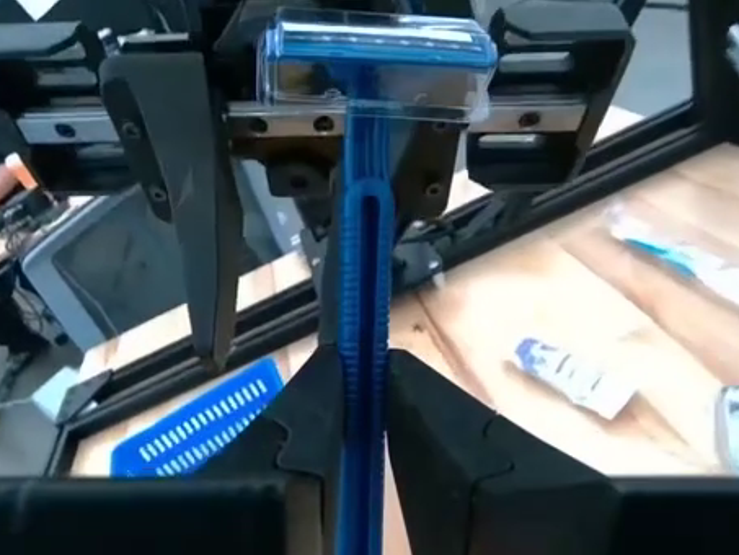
Is the blue razor near (361, 232) set back farther from the camera than the table near (483, 322)? no
Estimate the distance from the camera to pixel (736, 332). (Unit: cm) Leave out the unit. 37.1
Which is nearer to the camera, would you say: pixel (702, 446) or pixel (343, 340)? pixel (343, 340)
Please report the distance between the lens and pixel (26, 428). (Unit: cm) Leave out the unit. 221.6
how far away is pixel (204, 240) from the camera in this shot
(Unit: cm) Leave out the unit. 12.0
i need the depth for pixel (209, 443)
(Unit: cm) Leave out the unit. 43.7
